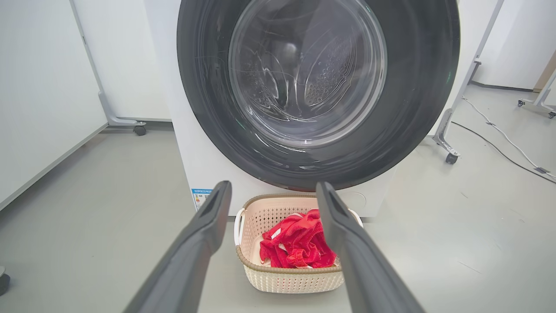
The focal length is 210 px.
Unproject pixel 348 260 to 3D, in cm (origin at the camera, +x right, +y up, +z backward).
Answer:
(2.2, -3.4, -6.8)

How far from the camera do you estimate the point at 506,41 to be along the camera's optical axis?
7.532 ft

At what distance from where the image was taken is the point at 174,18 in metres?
0.39

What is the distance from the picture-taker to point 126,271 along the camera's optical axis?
527mm

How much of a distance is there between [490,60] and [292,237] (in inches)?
137.91

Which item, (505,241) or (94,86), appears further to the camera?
(94,86)

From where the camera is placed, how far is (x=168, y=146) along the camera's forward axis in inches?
41.41

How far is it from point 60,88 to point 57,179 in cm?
36.4

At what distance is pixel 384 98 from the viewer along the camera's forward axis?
41.6 cm

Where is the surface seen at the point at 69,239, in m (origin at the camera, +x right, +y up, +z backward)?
(-0.603, -0.251, -0.593)

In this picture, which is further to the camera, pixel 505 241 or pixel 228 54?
pixel 505 241

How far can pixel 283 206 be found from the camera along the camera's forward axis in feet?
1.96

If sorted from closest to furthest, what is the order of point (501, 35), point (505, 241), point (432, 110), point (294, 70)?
point (432, 110) < point (294, 70) < point (505, 241) < point (501, 35)

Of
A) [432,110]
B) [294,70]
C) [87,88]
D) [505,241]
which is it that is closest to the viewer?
[432,110]

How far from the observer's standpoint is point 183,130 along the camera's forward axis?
1.671 feet

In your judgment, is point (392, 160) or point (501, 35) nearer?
point (392, 160)

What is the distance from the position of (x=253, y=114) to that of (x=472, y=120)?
1.88 meters

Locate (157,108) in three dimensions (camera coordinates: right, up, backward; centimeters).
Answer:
(-63.4, 23.5, -112.2)

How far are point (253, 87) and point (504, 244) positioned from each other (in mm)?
901

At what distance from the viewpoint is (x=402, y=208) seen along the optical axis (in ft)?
2.50

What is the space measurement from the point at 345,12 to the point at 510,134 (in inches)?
70.29

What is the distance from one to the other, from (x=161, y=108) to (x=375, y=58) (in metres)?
1.08

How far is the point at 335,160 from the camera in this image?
1.510ft
